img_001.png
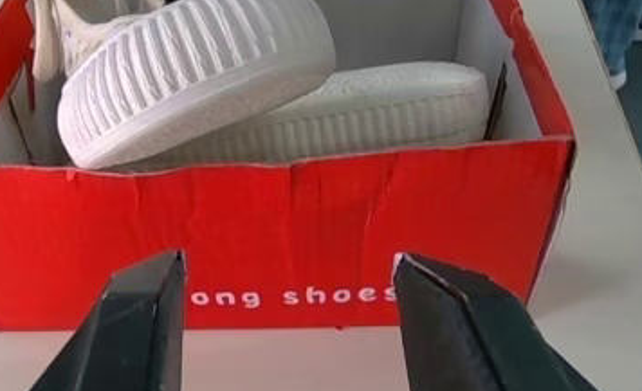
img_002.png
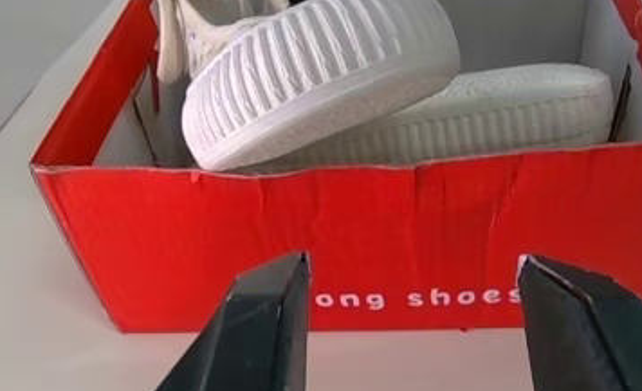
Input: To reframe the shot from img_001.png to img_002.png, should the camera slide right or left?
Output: left
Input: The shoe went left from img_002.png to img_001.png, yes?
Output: yes
